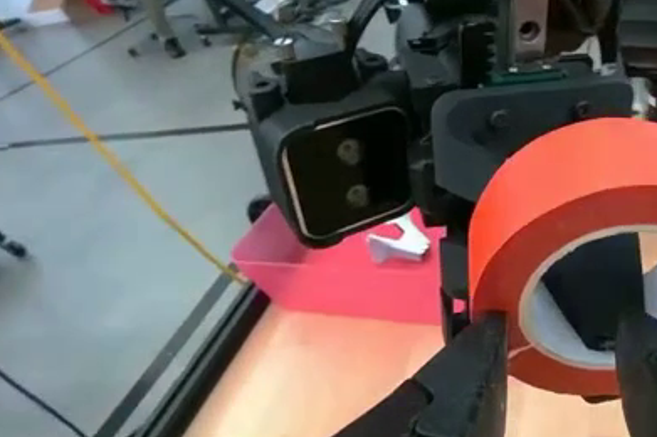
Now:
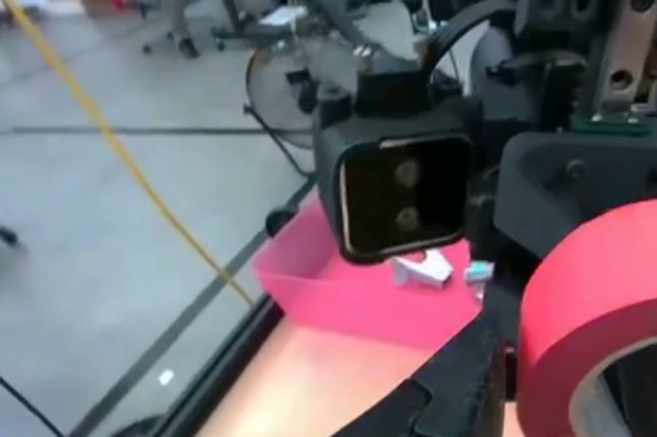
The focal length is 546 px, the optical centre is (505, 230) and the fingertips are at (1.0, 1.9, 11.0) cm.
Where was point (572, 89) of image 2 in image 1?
[486, 47]
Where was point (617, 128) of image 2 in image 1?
[533, 76]
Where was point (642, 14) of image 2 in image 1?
out of view
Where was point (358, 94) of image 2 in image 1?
[288, 83]
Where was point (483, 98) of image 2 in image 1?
[407, 69]
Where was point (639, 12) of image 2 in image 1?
out of view
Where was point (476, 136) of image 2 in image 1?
[407, 106]
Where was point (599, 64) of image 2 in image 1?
[507, 20]
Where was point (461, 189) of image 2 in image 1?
[403, 159]
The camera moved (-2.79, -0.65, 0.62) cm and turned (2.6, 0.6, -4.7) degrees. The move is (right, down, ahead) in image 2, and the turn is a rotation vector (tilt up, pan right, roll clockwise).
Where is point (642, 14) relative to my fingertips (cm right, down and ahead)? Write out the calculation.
In image 1: out of view, so can't triangulate
Estimated depth ≈ 13.5 cm
Right of the camera = (x - centre x) · depth / focal length = (642 - 505) · 13.5 / 546 = 3.4 cm
Down from the camera = (y - centre y) · depth / focal length = (14 - 230) · 13.5 / 546 = -5.3 cm
From the fingertips = (right, down, depth) - fingertips = (3.4, -5.3, 13.5) - (1.0, 1.9, 11.0) = (2.4, -7.2, 2.5) cm
Would the fingertips close on that exact spot? no
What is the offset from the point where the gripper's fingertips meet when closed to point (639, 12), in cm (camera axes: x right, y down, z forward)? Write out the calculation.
In image 1: out of view, so can't triangulate
Estimated depth ≈ 13.5 cm
Right of the camera = (x - centre x) · depth / focal length = (639 - 505) · 13.5 / 546 = 3.3 cm
Down from the camera = (y - centre y) · depth / focal length = (12 - 230) · 13.5 / 546 = -5.4 cm
From the fingertips = (right, down, depth) - fingertips = (3.3, -5.4, 13.5) - (1.0, 1.9, 11.0) = (2.3, -7.3, 2.5) cm
Would the fingertips close on that exact spot? no
